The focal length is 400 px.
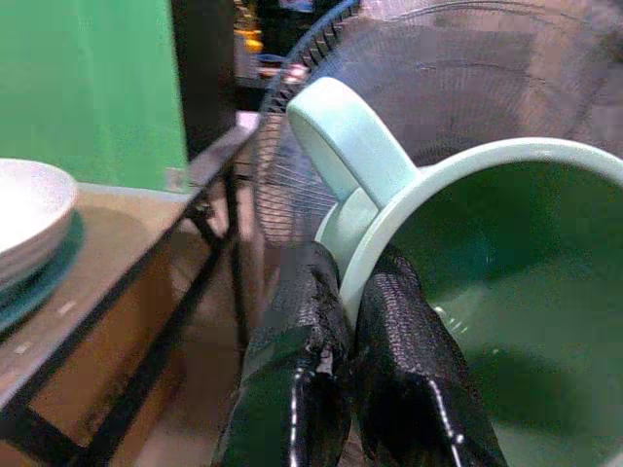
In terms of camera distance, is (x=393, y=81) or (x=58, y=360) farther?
(x=393, y=81)

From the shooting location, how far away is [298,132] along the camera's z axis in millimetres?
103

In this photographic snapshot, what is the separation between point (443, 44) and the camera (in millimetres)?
344

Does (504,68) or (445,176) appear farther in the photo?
(504,68)

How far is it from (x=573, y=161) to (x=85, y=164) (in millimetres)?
470

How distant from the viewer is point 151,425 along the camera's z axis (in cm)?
84.0

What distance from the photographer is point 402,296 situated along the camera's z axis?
0.226 ft

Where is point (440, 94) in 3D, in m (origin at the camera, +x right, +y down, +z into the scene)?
(0.116, -0.120, 0.355)

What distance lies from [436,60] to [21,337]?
39.0 cm

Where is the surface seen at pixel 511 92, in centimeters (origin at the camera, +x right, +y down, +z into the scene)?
(17.3, -11.7, 34.1)

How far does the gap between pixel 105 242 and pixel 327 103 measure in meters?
0.346

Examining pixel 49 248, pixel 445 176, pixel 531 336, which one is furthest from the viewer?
pixel 49 248

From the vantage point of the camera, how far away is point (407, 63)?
355 mm

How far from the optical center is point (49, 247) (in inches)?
10.75

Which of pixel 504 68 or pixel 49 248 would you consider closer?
pixel 49 248

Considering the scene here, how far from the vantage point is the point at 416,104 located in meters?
0.361

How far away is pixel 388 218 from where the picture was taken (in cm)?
7.6

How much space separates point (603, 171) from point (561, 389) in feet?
0.217

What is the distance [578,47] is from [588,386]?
0.319 meters

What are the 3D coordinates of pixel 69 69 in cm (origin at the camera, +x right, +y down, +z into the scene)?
(-23.0, -15.1, 37.5)

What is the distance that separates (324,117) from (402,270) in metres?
0.035

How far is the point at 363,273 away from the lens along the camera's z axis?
0.076 m

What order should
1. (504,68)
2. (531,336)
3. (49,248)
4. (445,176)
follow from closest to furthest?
(445,176) → (531,336) → (49,248) → (504,68)
